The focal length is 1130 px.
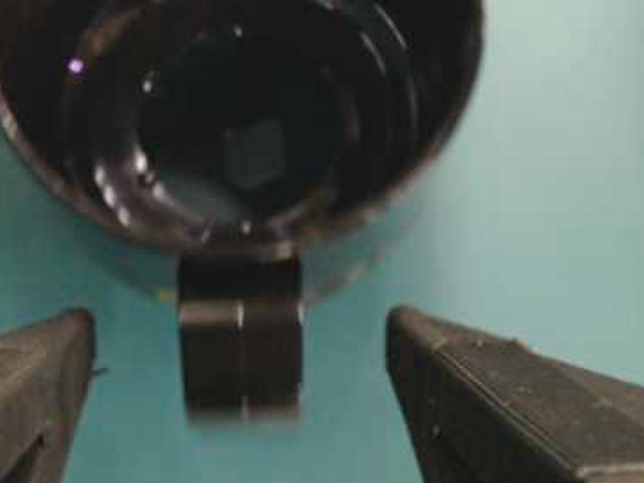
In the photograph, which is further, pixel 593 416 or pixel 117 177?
pixel 117 177

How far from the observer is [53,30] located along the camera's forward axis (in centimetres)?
18.5

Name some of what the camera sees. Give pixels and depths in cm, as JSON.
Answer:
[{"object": "handle", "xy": [239, 352], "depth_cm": 14.6}]

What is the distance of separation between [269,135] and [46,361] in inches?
3.10

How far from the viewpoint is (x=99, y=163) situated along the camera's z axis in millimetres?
196

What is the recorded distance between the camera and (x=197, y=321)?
14.5 cm

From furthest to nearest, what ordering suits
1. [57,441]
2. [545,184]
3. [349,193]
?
[545,184] → [349,193] → [57,441]

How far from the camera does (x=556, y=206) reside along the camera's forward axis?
21.6 cm

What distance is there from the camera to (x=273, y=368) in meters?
0.15

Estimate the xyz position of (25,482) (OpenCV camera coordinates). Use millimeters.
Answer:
(-36, 30, 136)

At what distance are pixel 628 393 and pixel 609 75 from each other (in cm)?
11.7

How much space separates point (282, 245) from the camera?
0.15m

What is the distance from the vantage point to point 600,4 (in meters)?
0.23

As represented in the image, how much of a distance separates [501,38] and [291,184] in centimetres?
5.6

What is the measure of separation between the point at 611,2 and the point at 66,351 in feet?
0.45

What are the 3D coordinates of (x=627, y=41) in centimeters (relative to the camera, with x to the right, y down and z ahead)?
(5.9, -3.9, 22.5)

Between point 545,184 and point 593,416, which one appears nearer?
point 593,416

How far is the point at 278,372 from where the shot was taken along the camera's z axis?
5.77 inches
